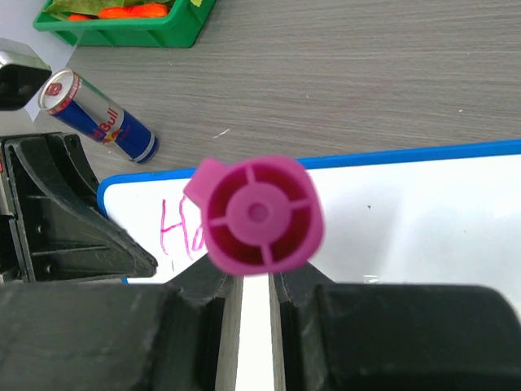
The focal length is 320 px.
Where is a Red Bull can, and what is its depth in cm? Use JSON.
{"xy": [69, 98], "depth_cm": 31.8}
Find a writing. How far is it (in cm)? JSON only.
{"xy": [194, 243], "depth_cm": 20.9}
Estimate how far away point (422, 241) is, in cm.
16.0
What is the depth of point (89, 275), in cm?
22.5
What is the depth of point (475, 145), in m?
0.135
